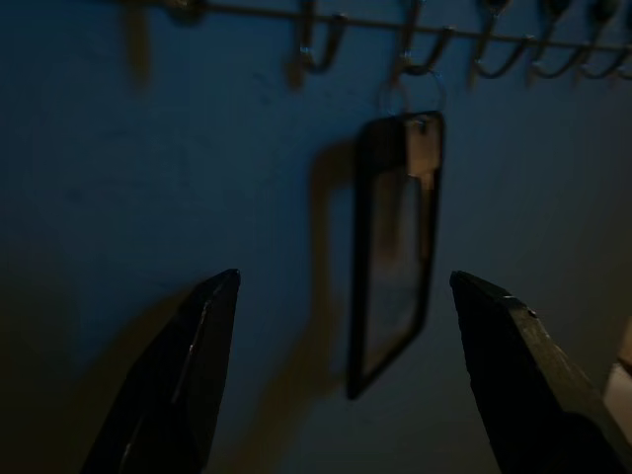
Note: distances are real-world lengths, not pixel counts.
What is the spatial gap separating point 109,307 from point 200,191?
37 millimetres

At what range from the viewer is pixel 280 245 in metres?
0.129

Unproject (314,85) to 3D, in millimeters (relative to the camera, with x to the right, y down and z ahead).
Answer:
(-2, -44, 118)

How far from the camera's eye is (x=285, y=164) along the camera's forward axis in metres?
0.121

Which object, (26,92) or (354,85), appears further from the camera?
(354,85)

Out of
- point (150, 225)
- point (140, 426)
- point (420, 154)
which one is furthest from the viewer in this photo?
point (420, 154)

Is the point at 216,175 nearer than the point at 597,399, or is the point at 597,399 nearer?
the point at 597,399

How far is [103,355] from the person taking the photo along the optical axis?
102 millimetres

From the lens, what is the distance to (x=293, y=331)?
0.471 ft

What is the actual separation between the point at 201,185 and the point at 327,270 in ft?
0.190

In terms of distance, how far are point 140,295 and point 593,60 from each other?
266 millimetres

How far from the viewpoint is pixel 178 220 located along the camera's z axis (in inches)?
4.10

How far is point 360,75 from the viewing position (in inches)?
5.04

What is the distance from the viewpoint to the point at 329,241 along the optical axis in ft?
0.465

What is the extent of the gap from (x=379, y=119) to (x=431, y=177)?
3.7 centimetres

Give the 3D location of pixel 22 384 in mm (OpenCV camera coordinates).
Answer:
(-69, 35, 93)

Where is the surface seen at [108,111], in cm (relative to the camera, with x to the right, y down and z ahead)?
(-4.6, -2.7, 8.6)

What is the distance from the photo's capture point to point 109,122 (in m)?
0.087

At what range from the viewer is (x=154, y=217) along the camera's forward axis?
10.0cm

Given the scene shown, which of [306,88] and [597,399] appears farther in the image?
[306,88]

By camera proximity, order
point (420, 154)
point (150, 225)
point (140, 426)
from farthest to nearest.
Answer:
point (420, 154) > point (150, 225) > point (140, 426)

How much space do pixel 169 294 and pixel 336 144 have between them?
68 millimetres
